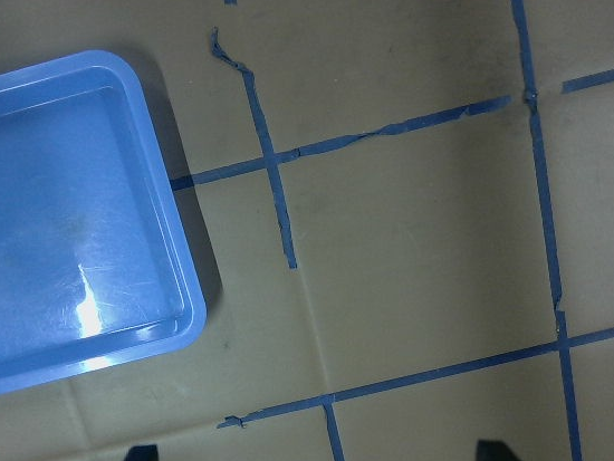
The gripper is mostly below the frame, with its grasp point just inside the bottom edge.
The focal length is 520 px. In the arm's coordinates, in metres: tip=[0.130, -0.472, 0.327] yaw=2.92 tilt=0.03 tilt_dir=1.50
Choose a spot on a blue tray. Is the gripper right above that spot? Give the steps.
Blue tray: pixel (56, 272)
Spot straight below the gripper: (287, 277)
Offset right in the image ~ -0.217 m
Offset up in the image ~ 0.008 m
Image right, in the arm's axes = (cos(yaw), sin(yaw)) = (cos(2.92), sin(2.92)) = (-0.976, 0.220)
Image up, in the arm's axes = (-sin(yaw), cos(yaw)) = (-0.220, -0.976)
Move = offset right * image right + offset up * image up = -0.217 * (-0.976, 0.220) + 0.008 * (-0.220, -0.976) = (0.210, -0.056) m
Goal = tip + move = (0.130, -0.472) + (0.210, -0.056) = (0.340, -0.528) m
Length of the move = sqrt(0.210**2 + (-0.056)**2) = 0.217 m
Lined up (within 0.02 m)? 0.217 >= 0.02, so no
